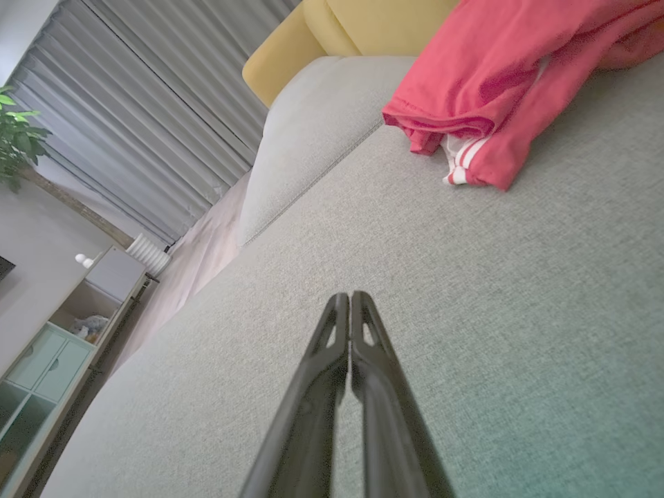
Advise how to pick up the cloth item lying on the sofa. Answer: Pinch a raised fold of the fabric between the jaws and lift it gently.
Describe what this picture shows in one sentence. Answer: A tilted view from above a grey fabric sofa shows gripper jaws in front, a crumpled red garment and a yellow cushion or backrest at the top, and a low cabinet, a plant and grey curtains in the background.
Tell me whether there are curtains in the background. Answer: Yes, there are.
Distance of the low cabinet at 40,360 from the lens? In cm, please. Answer: 191 cm.
